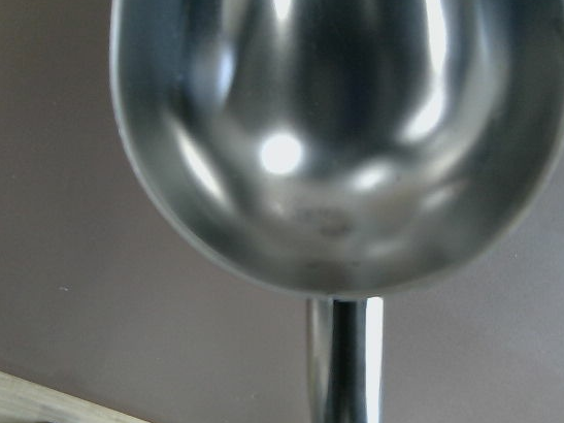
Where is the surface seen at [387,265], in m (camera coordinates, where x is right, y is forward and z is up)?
(0.030, 0.136, -0.016)

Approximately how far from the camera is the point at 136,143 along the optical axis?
0.14 m

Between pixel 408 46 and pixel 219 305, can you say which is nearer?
pixel 408 46

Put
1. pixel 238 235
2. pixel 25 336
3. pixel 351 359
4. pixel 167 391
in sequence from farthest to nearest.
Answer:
pixel 167 391
pixel 25 336
pixel 238 235
pixel 351 359

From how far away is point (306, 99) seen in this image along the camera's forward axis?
13.8 centimetres

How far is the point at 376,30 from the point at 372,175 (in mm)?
42

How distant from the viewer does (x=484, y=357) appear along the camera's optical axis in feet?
1.53

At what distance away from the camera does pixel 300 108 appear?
0.14 meters

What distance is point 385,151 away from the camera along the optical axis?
140 millimetres

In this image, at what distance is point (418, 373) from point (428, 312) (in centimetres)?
7.2

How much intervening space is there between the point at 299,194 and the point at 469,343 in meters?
0.39

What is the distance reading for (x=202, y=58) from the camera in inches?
5.42

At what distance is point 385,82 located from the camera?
0.14 m

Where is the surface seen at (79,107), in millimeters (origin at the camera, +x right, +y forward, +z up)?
(-134, 321, 69)

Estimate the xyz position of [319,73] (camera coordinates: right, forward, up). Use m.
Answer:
(0.011, 0.138, 0.040)

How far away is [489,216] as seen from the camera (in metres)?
0.15

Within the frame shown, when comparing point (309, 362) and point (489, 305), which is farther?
point (489, 305)

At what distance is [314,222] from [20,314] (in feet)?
1.06

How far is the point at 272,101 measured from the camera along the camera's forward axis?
0.453 ft

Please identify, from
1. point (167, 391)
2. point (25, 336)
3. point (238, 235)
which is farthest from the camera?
point (167, 391)

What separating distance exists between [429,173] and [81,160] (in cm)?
26.7

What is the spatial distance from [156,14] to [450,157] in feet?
0.31

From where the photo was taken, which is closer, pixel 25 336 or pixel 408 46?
pixel 408 46
